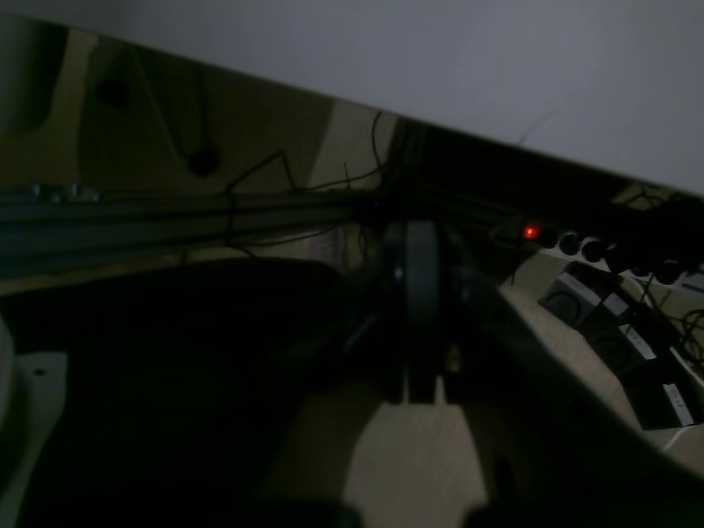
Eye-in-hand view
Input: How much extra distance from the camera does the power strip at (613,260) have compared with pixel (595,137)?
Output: About 0.527 metres.
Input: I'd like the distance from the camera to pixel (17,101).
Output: About 0.817 metres.
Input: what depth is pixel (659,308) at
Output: About 0.685 metres.
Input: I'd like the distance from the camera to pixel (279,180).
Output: About 1.132 metres.
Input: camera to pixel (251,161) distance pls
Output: About 1.179 metres.
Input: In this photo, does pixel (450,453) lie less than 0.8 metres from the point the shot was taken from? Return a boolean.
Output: False
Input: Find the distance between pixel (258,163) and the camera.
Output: About 1.167 metres.
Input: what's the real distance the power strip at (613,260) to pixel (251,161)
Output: About 0.909 metres.
